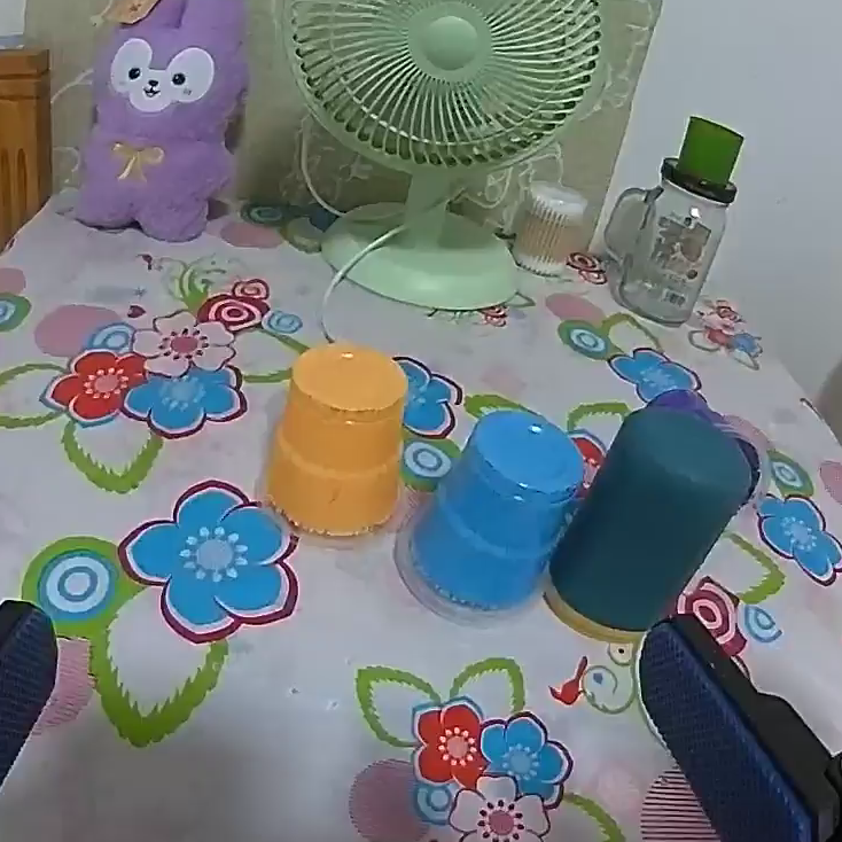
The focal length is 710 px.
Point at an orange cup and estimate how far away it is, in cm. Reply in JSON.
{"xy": [332, 476], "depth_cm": 32.4}
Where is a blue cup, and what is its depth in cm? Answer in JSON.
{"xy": [478, 548], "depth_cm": 30.3}
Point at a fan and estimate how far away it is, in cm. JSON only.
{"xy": [439, 5], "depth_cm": 38.4}
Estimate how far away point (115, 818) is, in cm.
22.2
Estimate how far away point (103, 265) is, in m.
0.542
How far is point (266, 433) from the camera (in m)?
0.410
